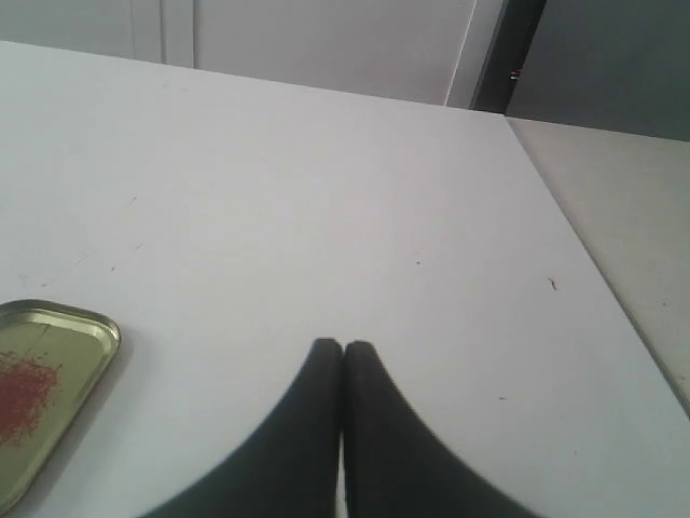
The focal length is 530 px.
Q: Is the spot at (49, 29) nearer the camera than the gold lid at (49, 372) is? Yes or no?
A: No.
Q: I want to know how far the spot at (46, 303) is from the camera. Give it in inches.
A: 13.5 in.
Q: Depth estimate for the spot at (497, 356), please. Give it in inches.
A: 14.6 in.
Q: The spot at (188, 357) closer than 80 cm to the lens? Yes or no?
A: Yes.
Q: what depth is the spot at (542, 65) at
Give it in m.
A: 0.831 m.
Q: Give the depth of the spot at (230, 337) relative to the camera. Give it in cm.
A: 35.1 cm.
